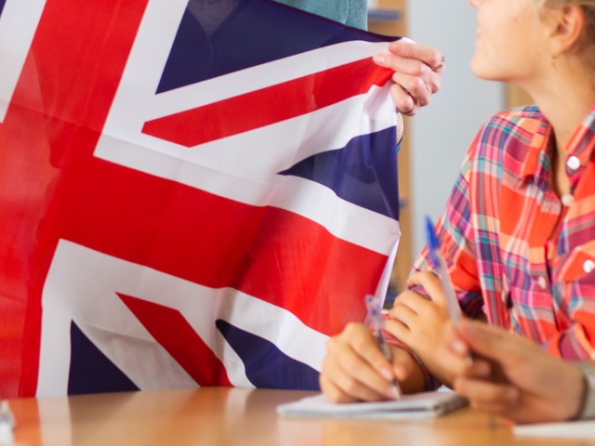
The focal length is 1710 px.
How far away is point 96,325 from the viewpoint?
2540 mm

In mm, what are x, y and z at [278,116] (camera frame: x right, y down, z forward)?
(-30, -166, 2672)

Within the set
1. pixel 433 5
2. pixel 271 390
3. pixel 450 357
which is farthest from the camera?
pixel 433 5

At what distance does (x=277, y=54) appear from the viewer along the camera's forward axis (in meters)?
2.70

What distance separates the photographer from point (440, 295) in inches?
82.5

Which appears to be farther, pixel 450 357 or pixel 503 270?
pixel 503 270

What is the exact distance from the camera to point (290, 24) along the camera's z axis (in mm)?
2714

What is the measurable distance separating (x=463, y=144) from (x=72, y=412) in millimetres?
6723

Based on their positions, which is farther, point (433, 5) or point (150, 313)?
point (433, 5)

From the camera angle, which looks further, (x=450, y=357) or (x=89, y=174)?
(x=89, y=174)

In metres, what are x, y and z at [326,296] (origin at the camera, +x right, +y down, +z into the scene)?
(0.04, 0.11, 2.60)

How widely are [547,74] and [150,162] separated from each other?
604 millimetres

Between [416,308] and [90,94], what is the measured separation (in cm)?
74

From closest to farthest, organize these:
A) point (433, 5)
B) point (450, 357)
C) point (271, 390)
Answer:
1. point (450, 357)
2. point (271, 390)
3. point (433, 5)

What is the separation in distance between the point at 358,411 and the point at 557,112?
615 millimetres

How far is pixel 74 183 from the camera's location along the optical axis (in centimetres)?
255

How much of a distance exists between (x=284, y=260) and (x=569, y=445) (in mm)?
928

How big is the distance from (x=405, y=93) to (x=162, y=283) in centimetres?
49

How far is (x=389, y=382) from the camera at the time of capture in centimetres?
209

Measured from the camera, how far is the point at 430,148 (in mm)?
8466

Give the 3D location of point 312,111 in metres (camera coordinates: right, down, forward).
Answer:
(0.02, -0.17, 2.69)

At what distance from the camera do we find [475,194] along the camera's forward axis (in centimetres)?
251

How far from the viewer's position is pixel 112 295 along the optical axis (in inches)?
100
